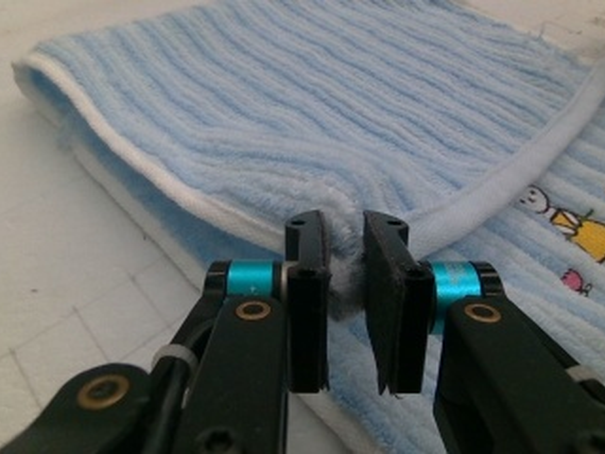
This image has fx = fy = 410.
How do the towel @ (328, 123) and pixel (95, 27) compare, which is closer to the camera? Answer: The towel @ (328, 123)
what is distance of pixel (456, 82) to the camera Answer: 22.9 centimeters
How far is pixel (428, 86) to the towel @ (328, 123)? Answer: 6.9 centimeters
Pixel (392, 345) — depth? Answer: 7.9 centimeters
nearer the camera? pixel (220, 65) or pixel (244, 343) Answer: Pixel (244, 343)
Looking at this photo, what's the depth of pixel (553, 275)? Answer: 15.3 centimeters
Give me the depth of pixel (428, 86). Answer: 22.4 centimeters
Compute the norm of the vector from pixel (392, 345) to pixel (553, 275). Answer: 10.6 centimeters
